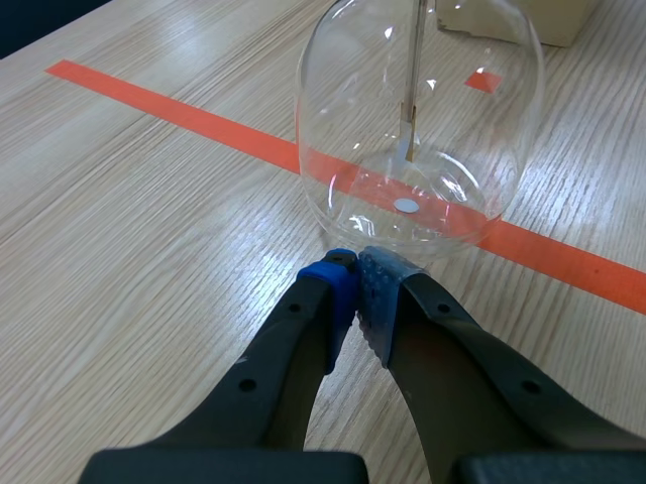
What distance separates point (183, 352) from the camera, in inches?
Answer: Approximately 6.5 in.
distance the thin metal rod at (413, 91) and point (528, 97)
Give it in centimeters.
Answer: Approximately 12.7 cm.
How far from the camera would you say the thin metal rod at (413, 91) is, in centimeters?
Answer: Approximately 15.0 cm.
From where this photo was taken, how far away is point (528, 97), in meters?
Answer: Approximately 0.236 m.
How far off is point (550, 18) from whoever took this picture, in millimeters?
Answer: Approximately 255 mm.
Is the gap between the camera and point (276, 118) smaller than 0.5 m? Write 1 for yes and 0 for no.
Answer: 1
